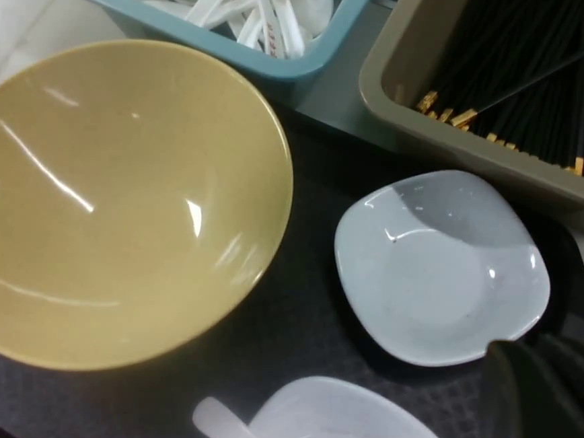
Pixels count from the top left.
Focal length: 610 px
camera range gap point column 58, row 90 over point column 48, row 344 - 71 mm
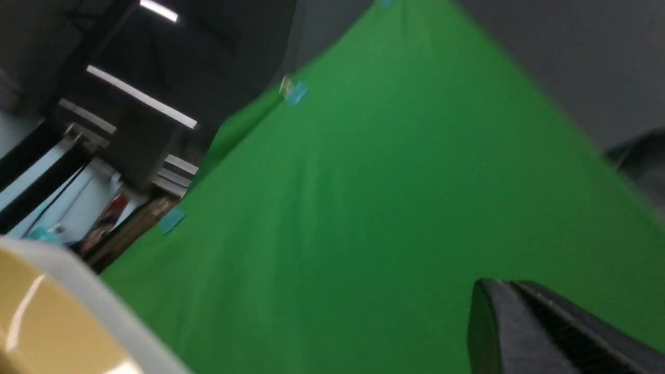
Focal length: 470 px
camera range gap point column 237, row 275 over point column 11, row 329 - 228 mm
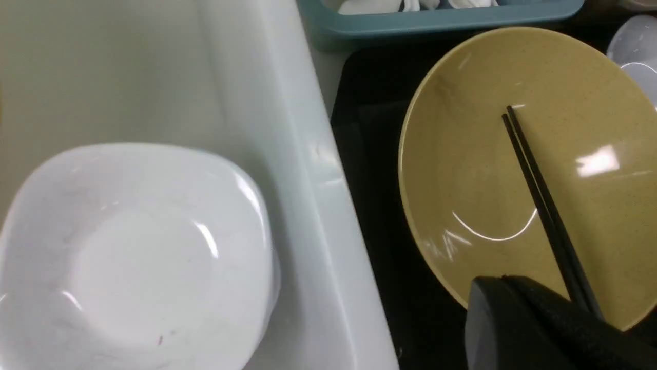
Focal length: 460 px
camera range gap point column 19, row 113 over point column 309, row 79 - 97 mm
